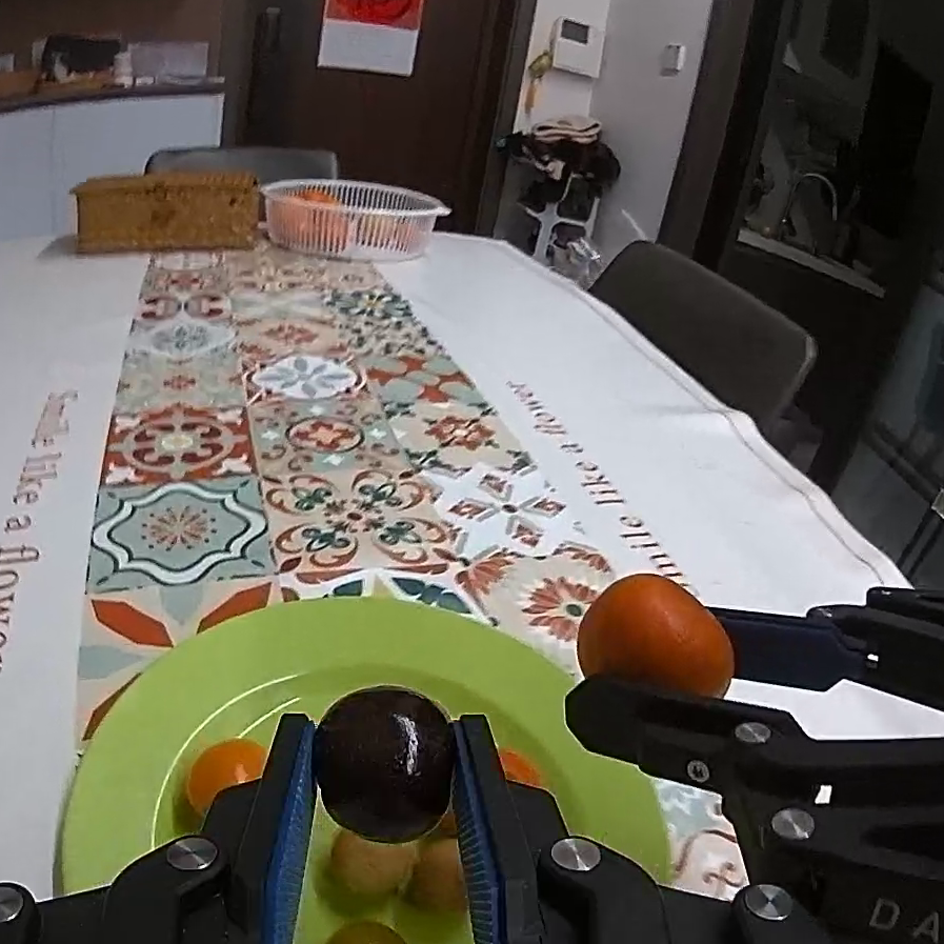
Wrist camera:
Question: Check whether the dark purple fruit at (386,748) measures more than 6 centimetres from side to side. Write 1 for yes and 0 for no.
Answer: 0

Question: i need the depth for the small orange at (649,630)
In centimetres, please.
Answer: It's roughly 13.5 centimetres from the lens.

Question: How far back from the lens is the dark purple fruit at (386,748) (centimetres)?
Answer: Estimated at 10.4 centimetres.

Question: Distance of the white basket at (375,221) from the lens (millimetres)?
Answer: Roughly 768 millimetres.

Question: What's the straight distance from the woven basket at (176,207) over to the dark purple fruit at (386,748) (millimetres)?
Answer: Best guess: 846 millimetres.

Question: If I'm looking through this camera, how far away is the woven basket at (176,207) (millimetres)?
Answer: Estimated at 727 millimetres.

